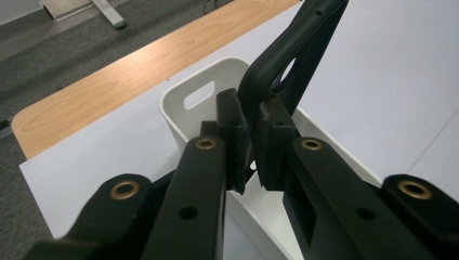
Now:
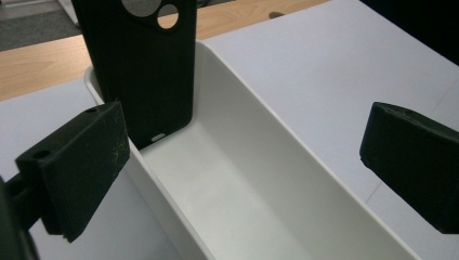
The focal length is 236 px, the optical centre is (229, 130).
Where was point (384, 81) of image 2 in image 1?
[428, 49]
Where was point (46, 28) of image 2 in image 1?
[91, 34]
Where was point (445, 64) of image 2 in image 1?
out of view
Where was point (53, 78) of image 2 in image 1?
[121, 95]
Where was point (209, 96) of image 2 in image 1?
hidden
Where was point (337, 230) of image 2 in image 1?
hidden
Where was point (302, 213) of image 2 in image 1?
hidden
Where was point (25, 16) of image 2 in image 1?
[73, 27]
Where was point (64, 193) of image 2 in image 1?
on the gripper
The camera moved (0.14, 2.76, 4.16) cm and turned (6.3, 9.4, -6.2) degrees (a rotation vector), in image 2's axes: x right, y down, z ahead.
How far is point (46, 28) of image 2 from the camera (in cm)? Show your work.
Match in image 1: (91, 34)
Lens distortion: small
Without the rotation = (91, 34) rotated by (-6.3, -9.4, 6.2) degrees = (52, 37)
Disparity in y = 37 - 28 = 9 px, too small to triangulate
Depth by eye ≈ 122.4 cm
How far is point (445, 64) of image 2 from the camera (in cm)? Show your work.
Match in image 1: out of view, so can't triangulate
Depth by eye ≈ 49.1 cm
